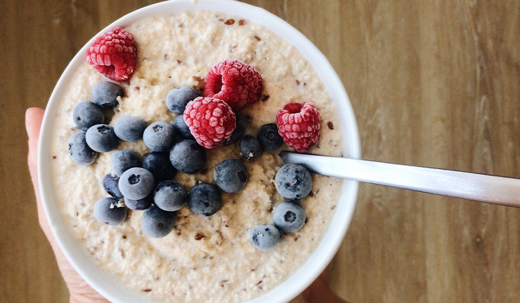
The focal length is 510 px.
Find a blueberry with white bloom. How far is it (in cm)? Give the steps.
Pixel: (129, 128)
Endpoints: (114, 128), (145, 128)
Span in the image = 145 - 114 = 31 px
Physical span: about 1.4 cm
Depth = focal length * physical span / span in the image = 510 * 1.4 / 31 = 23.0 cm
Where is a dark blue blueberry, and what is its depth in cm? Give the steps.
Pixel: (188, 156)
Endpoints: (171, 149), (205, 163)
Span in the image = sqrt((205 - 171)^2 + (163 - 149)^2) = 37 px
Physical span: about 1.6 cm
Depth = focal length * physical span / span in the image = 510 * 1.6 / 37 = 22.1 cm
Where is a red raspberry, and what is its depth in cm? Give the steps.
Pixel: (234, 83)
Endpoints: (206, 77), (261, 89)
Span in the image = sqrt((261 - 206)^2 + (89 - 77)^2) = 56 px
Physical span: about 2.4 cm
Depth = focal length * physical span / span in the image = 510 * 2.4 / 56 = 21.9 cm
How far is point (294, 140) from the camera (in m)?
0.22
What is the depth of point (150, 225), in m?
0.22
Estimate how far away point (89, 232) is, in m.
0.24
